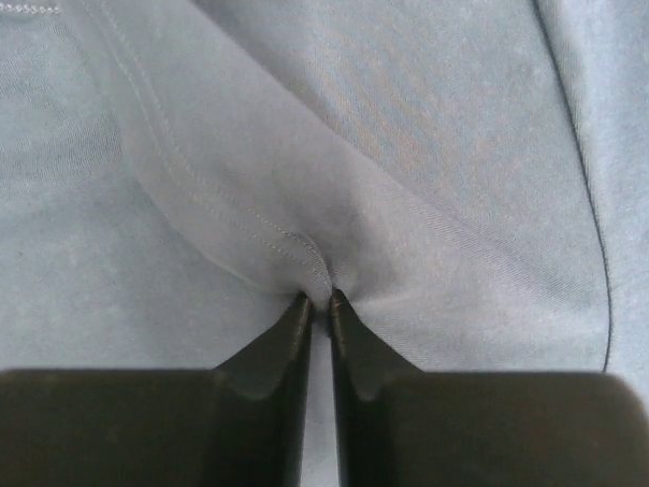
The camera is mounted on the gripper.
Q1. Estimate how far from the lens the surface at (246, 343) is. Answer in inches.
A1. 6.2 in

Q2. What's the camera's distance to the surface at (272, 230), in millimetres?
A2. 147 mm

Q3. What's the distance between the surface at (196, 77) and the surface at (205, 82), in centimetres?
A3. 0.3 cm

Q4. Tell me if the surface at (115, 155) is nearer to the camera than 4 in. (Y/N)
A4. N

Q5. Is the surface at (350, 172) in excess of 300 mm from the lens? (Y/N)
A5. N

